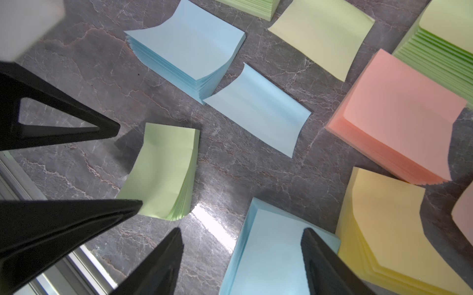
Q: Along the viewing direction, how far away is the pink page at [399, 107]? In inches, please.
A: Maybe 5.5 in.
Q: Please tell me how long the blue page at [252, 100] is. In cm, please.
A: Roughly 8.0 cm.
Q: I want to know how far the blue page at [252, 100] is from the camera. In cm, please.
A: I'd say 16.0 cm.
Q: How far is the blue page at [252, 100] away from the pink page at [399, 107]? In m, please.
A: The distance is about 0.124 m.
